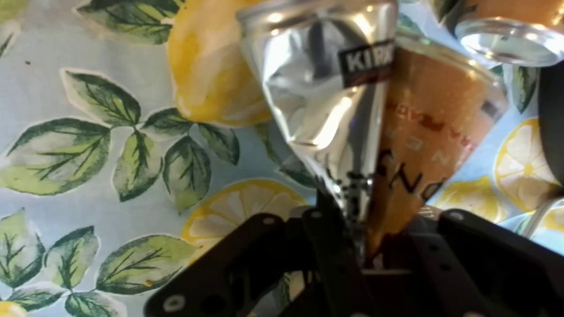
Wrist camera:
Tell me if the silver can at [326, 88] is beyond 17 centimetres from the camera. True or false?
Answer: false
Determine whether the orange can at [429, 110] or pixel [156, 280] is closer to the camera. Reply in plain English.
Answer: Depth-wise, of the orange can at [429, 110] and pixel [156, 280], the nearer is the orange can at [429, 110].
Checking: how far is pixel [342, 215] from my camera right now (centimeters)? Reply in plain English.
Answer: Pixel [342, 215] has a depth from the camera of 11.3 centimetres.
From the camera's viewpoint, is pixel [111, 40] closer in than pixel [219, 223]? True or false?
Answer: true
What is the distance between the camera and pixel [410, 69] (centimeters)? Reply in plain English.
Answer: The range from the camera to pixel [410, 69] is 10.3 centimetres.
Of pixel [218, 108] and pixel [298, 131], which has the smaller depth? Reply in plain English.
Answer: Measured from the camera, the closer of pixel [218, 108] and pixel [298, 131] is pixel [298, 131].
